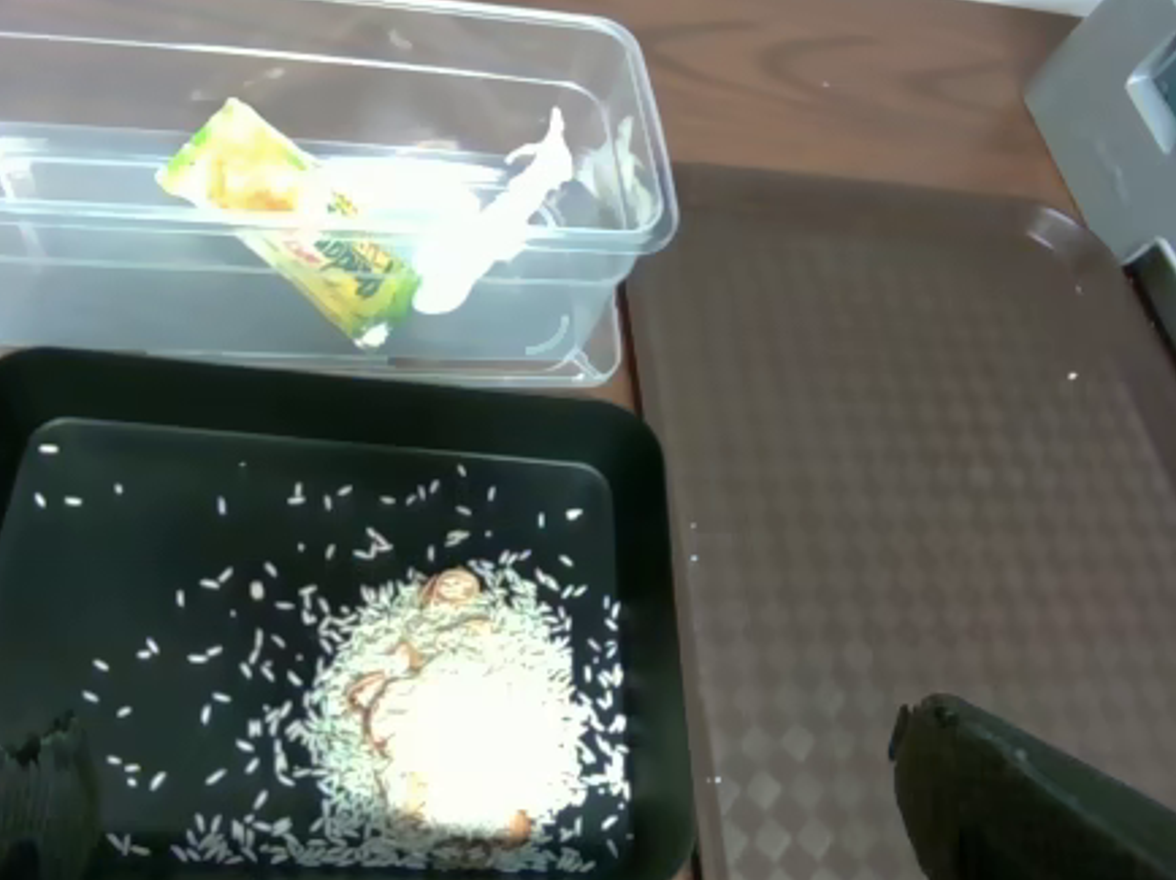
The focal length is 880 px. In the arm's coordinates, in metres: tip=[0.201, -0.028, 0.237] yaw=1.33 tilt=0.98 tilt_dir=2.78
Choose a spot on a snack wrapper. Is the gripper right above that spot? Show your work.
Snack wrapper: pixel (239, 169)
Spot straight below the gripper: (355, 871)
Error right in the image ≈ -0.081 m
Error up in the image ≈ 0.294 m
Image right, in the arm's axes = (cos(yaw), sin(yaw)) = (cos(1.33), sin(1.33)) = (0.238, 0.971)
Image up, in the arm's axes = (-sin(yaw), cos(yaw)) = (-0.971, 0.238)
Move = error right × image right + error up × image up = -0.081 × (0.238, 0.971) + 0.294 × (-0.971, 0.238) = (-0.305, -0.009) m
New position = tip + move = (0.201, -0.028) + (-0.305, -0.009) = (-0.104, -0.037) m
Length of the move = √((-0.305)² + (-0.009)²) = 0.305 m
Lined up (within 0.02 m)? 0.305 ≥ 0.02, so no
